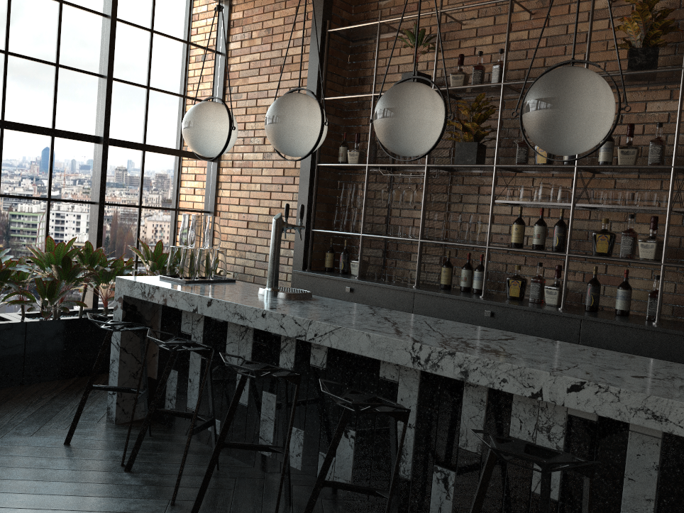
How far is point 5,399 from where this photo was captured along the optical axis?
4145mm

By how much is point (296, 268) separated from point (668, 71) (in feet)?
10.5

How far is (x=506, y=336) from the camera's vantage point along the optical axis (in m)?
2.81

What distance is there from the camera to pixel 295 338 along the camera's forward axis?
3164mm

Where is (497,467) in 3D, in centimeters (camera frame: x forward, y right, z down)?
(247, 61, 82)

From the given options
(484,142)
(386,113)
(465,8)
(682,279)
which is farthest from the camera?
(465,8)

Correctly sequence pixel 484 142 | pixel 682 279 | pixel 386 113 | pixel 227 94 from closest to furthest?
pixel 386 113, pixel 682 279, pixel 484 142, pixel 227 94

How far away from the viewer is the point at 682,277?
3.98m

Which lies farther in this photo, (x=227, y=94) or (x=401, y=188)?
(x=227, y=94)

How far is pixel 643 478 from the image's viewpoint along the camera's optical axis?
83.9 inches

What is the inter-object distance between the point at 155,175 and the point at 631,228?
158 inches

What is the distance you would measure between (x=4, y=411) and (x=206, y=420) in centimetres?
159

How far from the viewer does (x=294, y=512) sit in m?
2.90

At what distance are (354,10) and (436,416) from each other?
4217 mm

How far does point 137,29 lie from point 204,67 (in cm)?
77

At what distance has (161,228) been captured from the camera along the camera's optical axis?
5.90 metres

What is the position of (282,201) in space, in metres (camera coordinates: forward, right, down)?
(5.70, -0.54, -0.50)

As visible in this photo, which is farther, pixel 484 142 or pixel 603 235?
pixel 484 142

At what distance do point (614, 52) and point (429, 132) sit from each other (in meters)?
2.21

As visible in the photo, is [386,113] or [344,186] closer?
[386,113]

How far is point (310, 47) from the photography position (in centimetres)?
547

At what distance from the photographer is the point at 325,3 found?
5390 millimetres

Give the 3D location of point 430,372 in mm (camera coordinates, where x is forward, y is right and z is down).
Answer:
(2662, 372, 491)
